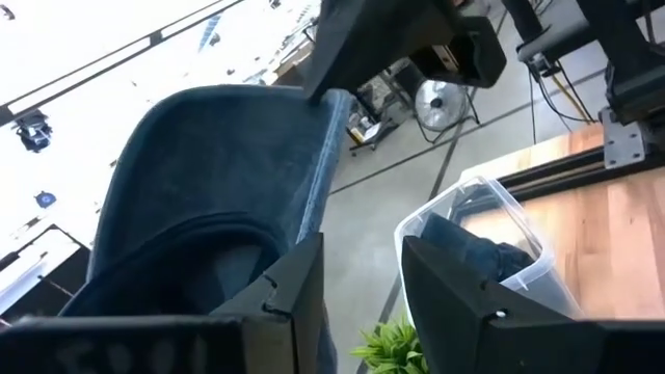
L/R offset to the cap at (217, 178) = left: 7 cm
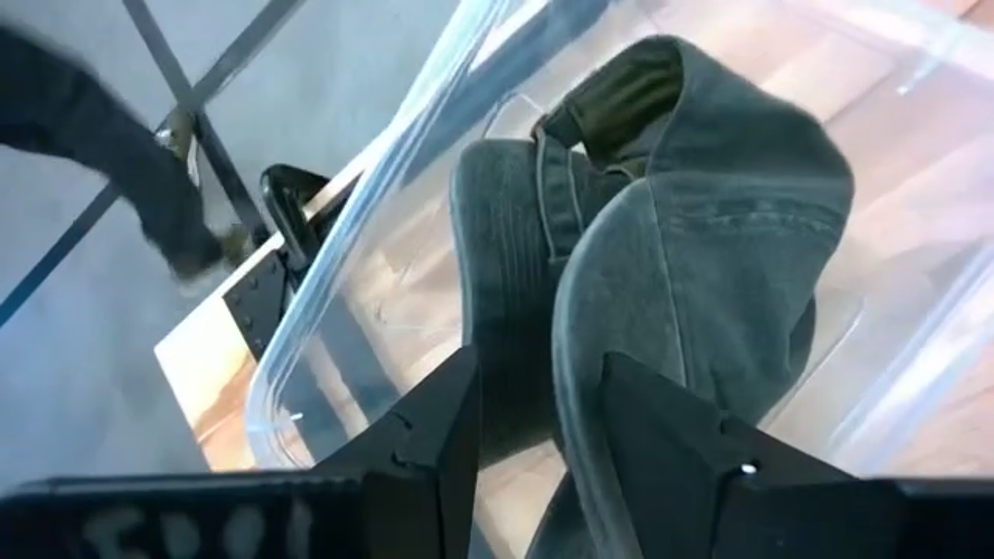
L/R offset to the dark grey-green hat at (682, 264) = right: 4 cm
